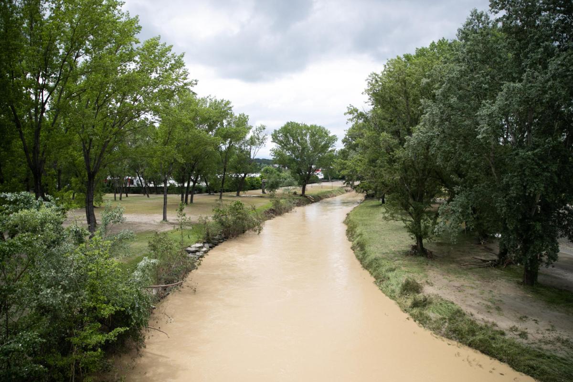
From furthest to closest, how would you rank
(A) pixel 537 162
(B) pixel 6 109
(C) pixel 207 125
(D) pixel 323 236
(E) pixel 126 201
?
(E) pixel 126 201
(C) pixel 207 125
(D) pixel 323 236
(B) pixel 6 109
(A) pixel 537 162

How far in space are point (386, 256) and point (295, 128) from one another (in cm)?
3124

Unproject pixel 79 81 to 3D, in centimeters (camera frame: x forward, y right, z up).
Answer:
(1268, -815, 433)

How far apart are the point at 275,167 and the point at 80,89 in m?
36.7

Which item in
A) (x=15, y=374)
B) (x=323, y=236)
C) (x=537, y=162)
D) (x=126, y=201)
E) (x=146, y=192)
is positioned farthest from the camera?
(x=146, y=192)

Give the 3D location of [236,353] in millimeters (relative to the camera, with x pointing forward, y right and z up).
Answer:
(7152, -1111, -3610)

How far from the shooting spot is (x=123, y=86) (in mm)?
12438

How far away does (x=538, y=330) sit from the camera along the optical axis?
6.96 meters

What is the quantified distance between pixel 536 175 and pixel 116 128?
1447 centimetres

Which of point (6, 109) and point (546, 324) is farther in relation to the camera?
point (6, 109)

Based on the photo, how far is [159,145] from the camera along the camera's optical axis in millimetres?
18688

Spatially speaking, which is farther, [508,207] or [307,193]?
[307,193]

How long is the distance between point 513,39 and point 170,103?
15127mm

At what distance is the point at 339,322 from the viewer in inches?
339

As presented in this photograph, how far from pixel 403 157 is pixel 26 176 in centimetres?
1346

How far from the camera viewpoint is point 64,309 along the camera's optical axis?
201 inches

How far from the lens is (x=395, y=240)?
1560 centimetres

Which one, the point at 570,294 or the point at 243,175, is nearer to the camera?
the point at 570,294

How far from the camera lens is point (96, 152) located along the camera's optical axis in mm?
14680

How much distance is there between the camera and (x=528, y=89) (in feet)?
24.0

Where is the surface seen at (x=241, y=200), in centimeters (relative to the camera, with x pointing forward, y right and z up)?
(3547, -498, -103)

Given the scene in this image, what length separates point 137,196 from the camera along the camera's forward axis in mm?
40594

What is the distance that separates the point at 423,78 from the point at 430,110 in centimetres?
459
